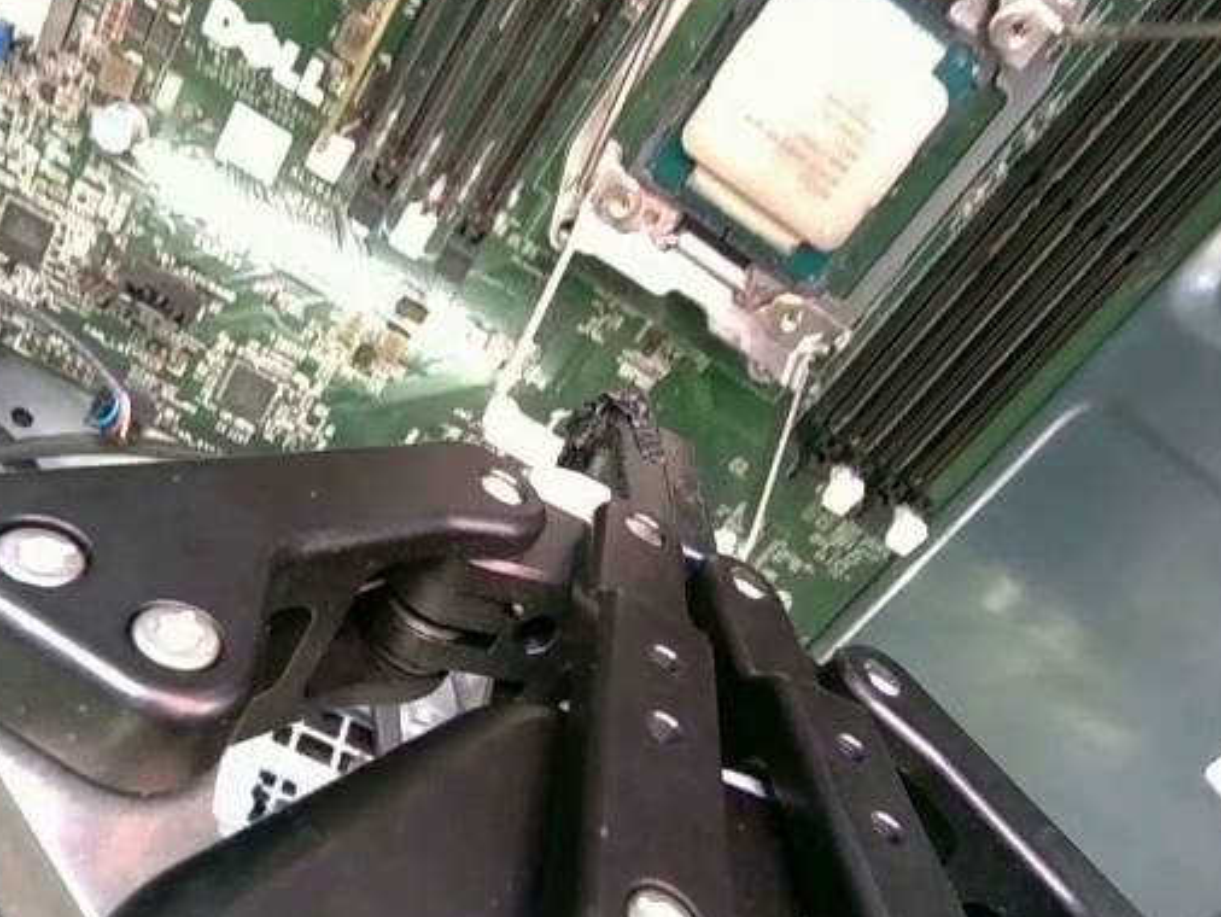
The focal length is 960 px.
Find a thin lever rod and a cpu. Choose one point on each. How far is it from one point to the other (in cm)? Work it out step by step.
Thin lever rod: pixel (1202, 32), depth: about 18.5 cm
Cpu: pixel (816, 97), depth: about 19.1 cm
Difference in the image plane: about 7.5 cm
Depth difference = 19.1 - 18.5 = 0.6 cm
Straight-line distance = sqrt(difference in the image plane^2 + depth difference^2) = sqrt(7.5^2 + 0.6^2) = 7.5 cm
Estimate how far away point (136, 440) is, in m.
0.227
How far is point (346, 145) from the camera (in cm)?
18.8
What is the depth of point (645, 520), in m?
0.134
